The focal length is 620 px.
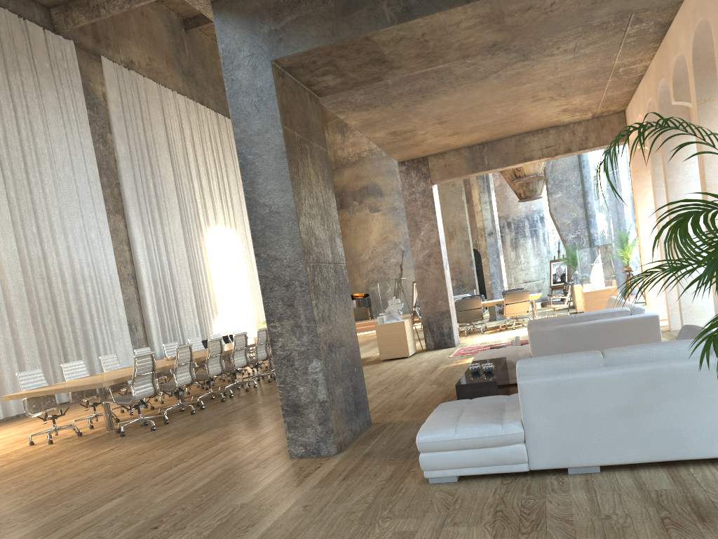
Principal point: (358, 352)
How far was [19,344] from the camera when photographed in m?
12.5

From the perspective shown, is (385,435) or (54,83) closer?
(385,435)

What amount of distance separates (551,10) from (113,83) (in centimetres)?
1501

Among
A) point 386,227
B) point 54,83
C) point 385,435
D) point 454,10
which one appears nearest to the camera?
point 454,10

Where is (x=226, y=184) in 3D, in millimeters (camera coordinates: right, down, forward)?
(-4742, -6046, 22109)

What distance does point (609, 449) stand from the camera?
3.69m

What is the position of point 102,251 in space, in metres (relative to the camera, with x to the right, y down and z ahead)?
(-6.39, -2.52, 15.36)

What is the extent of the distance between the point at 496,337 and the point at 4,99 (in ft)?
37.9

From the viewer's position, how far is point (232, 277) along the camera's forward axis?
2161 cm

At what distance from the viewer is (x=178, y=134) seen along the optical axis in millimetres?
19393

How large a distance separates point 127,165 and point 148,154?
1224 millimetres

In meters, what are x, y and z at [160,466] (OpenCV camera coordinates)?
(-1.89, 1.08, 5.89)

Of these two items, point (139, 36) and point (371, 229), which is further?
point (371, 229)

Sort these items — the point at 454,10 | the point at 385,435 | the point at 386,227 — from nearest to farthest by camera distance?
the point at 454,10, the point at 385,435, the point at 386,227

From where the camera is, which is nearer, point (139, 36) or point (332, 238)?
point (332, 238)

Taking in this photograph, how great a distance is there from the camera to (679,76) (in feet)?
24.5

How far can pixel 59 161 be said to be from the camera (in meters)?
14.3

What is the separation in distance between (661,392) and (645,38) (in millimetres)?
5955

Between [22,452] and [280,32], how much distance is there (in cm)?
627

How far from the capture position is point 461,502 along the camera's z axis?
3.62 m

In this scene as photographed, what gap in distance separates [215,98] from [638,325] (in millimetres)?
20002

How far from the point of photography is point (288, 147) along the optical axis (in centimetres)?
506

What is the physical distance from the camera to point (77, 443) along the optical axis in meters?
8.04
